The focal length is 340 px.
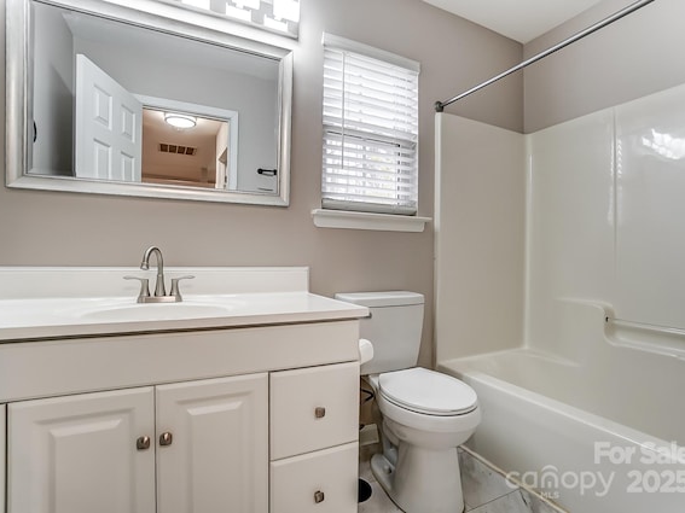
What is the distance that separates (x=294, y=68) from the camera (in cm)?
159

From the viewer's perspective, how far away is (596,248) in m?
1.97

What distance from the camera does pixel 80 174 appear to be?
1.22 m

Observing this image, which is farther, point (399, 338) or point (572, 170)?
point (572, 170)

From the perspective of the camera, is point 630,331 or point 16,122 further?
point 630,331

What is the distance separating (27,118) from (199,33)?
2.32 ft

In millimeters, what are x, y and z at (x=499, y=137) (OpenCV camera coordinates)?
(996, -761, 2220)

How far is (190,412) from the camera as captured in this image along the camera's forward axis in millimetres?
911

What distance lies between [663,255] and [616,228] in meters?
0.24

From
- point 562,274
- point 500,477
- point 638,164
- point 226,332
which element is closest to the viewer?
point 226,332

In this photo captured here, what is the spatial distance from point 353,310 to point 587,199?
1.69 m

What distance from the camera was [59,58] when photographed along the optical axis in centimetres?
119

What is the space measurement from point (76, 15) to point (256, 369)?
142 cm

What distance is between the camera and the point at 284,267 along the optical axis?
1.57 meters

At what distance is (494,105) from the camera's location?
228 centimetres

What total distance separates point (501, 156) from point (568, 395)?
147 cm

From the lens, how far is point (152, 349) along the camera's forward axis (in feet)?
2.85

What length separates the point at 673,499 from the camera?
1053mm

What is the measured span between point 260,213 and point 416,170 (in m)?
0.93

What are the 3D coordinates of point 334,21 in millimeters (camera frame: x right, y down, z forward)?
(-44, -1156, 1686)

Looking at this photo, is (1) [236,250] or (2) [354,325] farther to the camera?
(1) [236,250]

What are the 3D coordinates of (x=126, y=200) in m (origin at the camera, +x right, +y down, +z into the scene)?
(-0.83, -0.21, 1.29)

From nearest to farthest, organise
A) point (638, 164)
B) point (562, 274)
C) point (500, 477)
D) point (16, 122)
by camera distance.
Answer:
point (16, 122) < point (500, 477) < point (638, 164) < point (562, 274)
